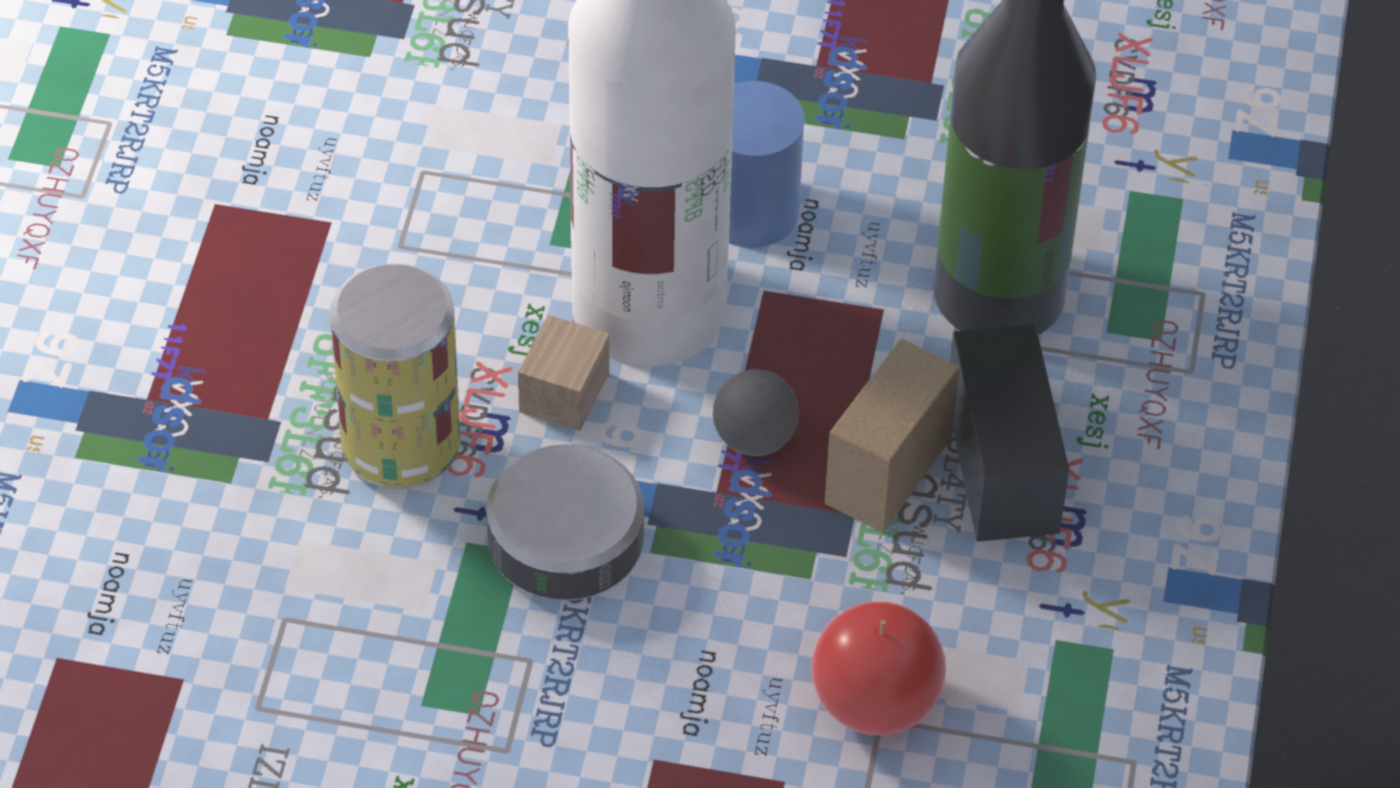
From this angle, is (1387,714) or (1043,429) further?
(1387,714)

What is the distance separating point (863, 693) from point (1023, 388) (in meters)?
0.214

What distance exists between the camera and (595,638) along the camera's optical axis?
2168 millimetres

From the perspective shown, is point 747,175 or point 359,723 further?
point 747,175

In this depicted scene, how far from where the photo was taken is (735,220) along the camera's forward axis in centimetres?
232.0

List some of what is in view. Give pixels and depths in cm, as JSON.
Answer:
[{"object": "box", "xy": [1008, 434], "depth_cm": 218.1}, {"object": "block", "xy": [563, 372], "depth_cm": 223.3}]

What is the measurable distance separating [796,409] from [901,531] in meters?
0.088

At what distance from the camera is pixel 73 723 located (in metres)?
2.130

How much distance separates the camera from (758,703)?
2.145m

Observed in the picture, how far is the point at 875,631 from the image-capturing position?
6.876 feet

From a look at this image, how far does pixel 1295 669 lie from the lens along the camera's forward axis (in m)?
3.259

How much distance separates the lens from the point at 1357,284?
11.504ft

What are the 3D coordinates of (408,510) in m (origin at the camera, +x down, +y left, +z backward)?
(0.064, 0.160, -2.218)

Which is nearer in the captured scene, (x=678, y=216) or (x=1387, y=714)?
(x=678, y=216)

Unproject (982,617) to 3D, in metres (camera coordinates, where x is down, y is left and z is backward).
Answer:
(0.120, -0.152, -2.181)

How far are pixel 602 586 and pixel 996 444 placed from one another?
0.739 ft

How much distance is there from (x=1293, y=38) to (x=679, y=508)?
1.684ft

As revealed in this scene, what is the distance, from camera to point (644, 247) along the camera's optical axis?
2.200 m
